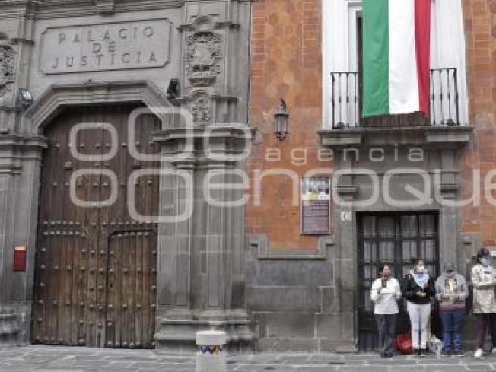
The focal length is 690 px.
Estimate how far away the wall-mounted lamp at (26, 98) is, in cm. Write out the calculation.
Opposite edges: (25, 88), (25, 109)
Real span ≈ 36.1 cm
Apparent span = 109 - 88 = 21 px
Depth = focal length · real span / apparent span = 690 · 36.1 / 21 = 1186.1 cm
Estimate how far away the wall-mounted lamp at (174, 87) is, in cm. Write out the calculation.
Opposite edges: (173, 78), (173, 99)
Real span ≈ 36.5 cm
Apparent span = 99 - 78 = 21 px
Depth = focal length · real span / apparent span = 690 · 36.5 / 21 = 1199.3 cm
